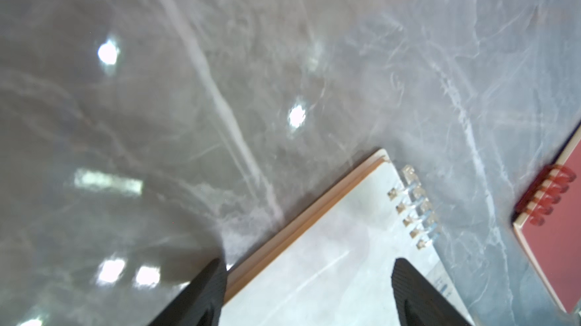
### For someone standing across from the camera and looking straight back at it, is the askew notebook near (574,220) to the left or right of the small frosted notebook near (314,299)?
left

### Someone meant to say 'the left one' of the askew notebook near (574,220) and the small frosted notebook near (314,299), as the camera sees them, but said 'the right one' by mistake. Which did they intend, the askew notebook near (574,220) or the small frosted notebook near (314,299)?
the small frosted notebook

